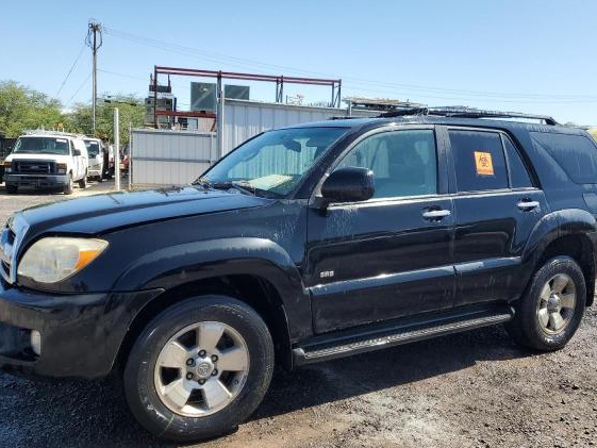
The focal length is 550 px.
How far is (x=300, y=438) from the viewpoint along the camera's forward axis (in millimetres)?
3132

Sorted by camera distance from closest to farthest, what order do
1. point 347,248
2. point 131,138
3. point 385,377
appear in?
point 347,248, point 385,377, point 131,138

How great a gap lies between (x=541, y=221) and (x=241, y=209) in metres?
2.54

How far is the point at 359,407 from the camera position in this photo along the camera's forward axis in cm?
354

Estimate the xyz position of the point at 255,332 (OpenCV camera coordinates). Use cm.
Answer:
(-24, 62, 311)

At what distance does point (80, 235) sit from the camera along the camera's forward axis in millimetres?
2839

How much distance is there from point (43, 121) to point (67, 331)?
4349cm

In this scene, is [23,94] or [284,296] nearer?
[284,296]

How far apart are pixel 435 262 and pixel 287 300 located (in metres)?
1.18

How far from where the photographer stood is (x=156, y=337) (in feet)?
9.37

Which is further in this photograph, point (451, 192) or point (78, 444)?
point (451, 192)

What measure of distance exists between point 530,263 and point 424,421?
5.51 feet

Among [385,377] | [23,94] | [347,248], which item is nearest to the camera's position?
[347,248]

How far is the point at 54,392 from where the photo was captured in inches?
143

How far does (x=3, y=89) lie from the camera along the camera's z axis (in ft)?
130

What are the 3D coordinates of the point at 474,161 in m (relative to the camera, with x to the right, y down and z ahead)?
(1.33, -0.48, 4.19)

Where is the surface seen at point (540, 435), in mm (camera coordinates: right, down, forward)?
(1424, 1248, 3218)

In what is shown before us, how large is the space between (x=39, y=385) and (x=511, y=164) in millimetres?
3859

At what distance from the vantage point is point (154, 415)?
2.90 m

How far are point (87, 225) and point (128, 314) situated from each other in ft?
1.76

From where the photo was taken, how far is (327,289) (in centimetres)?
334

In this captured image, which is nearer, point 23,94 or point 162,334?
point 162,334

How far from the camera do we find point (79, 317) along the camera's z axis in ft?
8.93
